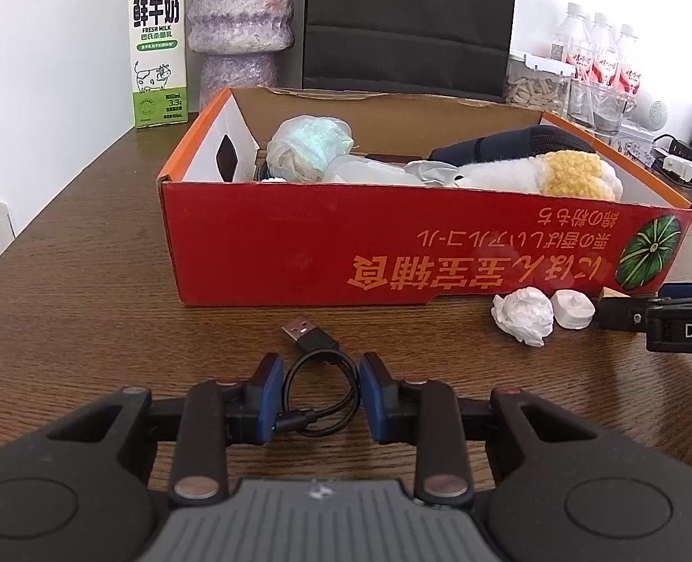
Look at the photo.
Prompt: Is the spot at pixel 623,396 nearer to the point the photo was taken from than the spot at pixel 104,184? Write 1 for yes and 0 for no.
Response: 1

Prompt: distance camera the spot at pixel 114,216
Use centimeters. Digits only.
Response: 27.9

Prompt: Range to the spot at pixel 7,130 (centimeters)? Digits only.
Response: 51.9

